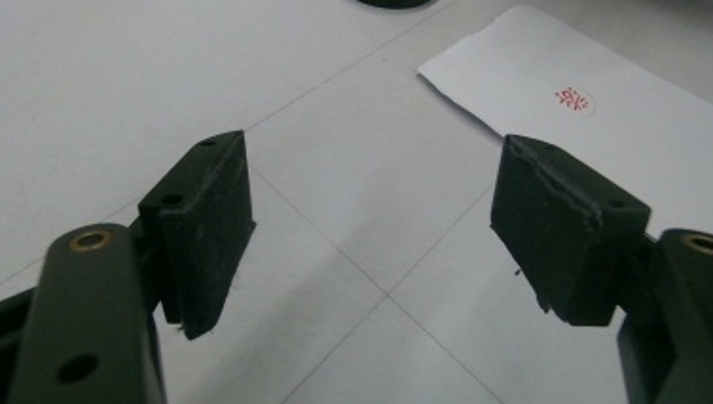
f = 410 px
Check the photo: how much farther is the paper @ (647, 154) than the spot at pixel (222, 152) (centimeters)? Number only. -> 10.2
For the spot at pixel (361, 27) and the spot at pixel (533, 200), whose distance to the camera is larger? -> spot at pixel (361, 27)
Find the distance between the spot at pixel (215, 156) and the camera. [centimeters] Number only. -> 9.4
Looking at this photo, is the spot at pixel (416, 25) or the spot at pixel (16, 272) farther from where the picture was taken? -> spot at pixel (416, 25)
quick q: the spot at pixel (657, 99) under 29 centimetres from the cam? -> yep
